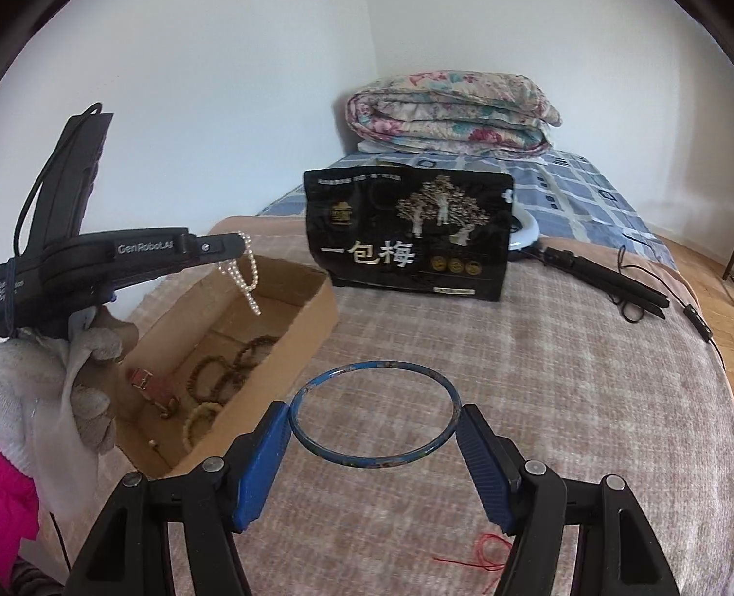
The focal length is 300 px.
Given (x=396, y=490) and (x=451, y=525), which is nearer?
(x=451, y=525)

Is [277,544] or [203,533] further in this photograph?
[277,544]

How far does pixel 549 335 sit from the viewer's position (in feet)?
0.918

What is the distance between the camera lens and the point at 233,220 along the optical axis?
0.605 meters

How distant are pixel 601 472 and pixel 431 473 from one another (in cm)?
15.1

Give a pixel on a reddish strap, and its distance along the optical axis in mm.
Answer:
(150, 386), 222 mm

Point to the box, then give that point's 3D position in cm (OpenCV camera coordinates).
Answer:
(310,325), at (-5.3, 2.6, 28.0)

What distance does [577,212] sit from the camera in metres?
0.547

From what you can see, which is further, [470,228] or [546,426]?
[470,228]

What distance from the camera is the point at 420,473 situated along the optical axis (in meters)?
0.196

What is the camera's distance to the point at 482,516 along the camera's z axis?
16.1 cm

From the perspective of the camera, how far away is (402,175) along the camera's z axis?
295mm

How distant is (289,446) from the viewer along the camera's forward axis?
227mm

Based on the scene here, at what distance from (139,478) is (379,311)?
0.301m

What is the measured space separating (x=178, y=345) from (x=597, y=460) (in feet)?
1.500

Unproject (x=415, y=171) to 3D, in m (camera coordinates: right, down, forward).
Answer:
(0.049, -0.132, 0.288)

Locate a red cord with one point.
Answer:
[482,558]

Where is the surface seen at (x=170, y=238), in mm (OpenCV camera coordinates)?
(-100, -33, 128)

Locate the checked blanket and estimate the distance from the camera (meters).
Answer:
[563, 403], 0.218 meters

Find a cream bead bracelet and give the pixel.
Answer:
(201, 415)

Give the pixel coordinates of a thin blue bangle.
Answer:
[376, 459]

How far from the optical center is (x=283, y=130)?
2.425 feet

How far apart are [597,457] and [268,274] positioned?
406 millimetres
